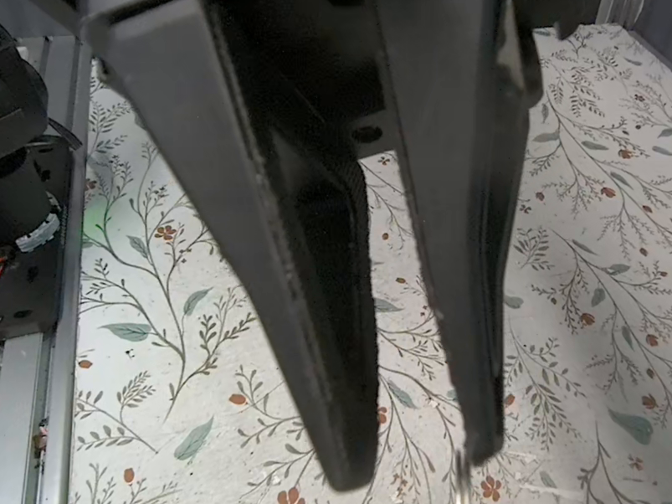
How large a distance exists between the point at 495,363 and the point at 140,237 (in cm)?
45.1

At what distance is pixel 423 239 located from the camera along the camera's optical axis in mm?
88

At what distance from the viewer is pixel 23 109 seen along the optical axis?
42.5cm

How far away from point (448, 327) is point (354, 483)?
31mm

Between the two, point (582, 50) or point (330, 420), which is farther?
point (582, 50)

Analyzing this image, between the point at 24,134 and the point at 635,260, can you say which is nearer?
the point at 24,134

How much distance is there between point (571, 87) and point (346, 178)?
0.630m

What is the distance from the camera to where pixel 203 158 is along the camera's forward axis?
9.8cm

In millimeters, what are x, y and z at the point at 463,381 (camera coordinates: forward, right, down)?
(88, 21, 19)

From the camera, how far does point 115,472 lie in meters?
0.374

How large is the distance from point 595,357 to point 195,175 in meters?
0.384

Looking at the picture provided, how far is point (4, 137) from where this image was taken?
423mm

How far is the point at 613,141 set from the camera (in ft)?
1.928

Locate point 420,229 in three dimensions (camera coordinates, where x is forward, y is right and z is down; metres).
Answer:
(0.088, 0.014, -0.003)

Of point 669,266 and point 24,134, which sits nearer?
point 24,134

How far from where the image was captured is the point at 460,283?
8.6 cm

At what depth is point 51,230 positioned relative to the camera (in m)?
0.497

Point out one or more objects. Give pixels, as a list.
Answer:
- small silver metal ring [462, 498]
